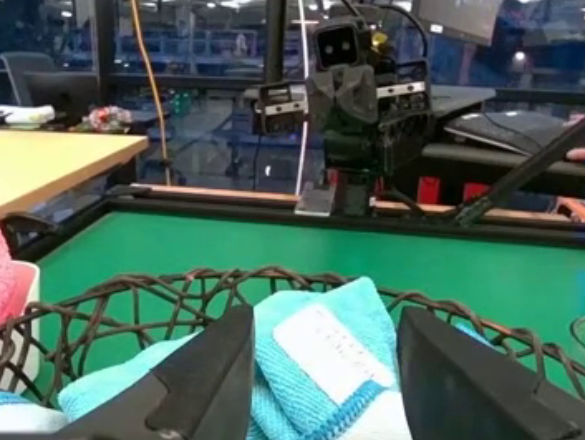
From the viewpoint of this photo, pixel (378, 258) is 66cm away.
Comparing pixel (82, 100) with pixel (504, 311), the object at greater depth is pixel (82, 100).
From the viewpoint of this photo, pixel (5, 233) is 63cm away.
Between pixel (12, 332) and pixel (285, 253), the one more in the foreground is pixel (12, 332).
